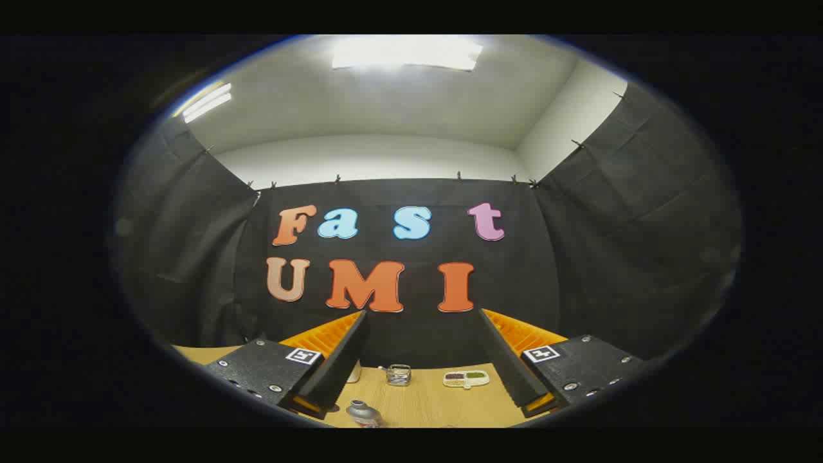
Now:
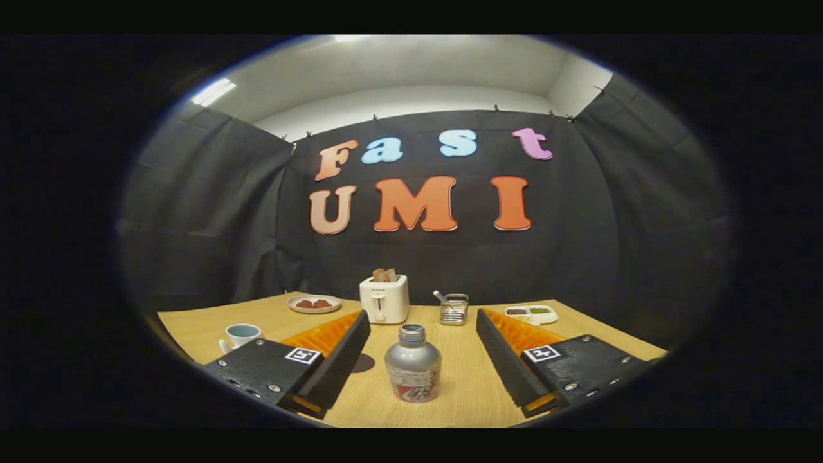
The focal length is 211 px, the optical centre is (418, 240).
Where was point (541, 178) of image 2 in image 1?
[489, 259]
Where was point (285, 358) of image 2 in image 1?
on the gripper
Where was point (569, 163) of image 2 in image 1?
[520, 241]
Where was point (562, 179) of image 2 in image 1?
[510, 260]
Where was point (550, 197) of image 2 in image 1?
[495, 279]
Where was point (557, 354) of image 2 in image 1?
on the gripper
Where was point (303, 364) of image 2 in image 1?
on the gripper
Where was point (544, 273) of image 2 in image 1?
[483, 348]
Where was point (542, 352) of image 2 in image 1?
on the gripper
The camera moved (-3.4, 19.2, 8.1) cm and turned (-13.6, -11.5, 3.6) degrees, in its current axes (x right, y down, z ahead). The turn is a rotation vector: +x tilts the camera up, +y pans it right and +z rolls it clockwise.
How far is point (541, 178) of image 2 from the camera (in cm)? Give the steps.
Same point in image 1: (489, 259)
Lens distortion: too large to triangulate
Depth by eye ≈ 83.6 cm
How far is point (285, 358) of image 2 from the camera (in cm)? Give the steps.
Same point in image 1: it moves with the camera, so can't triangulate
Depth by eye ≈ 6.1 cm
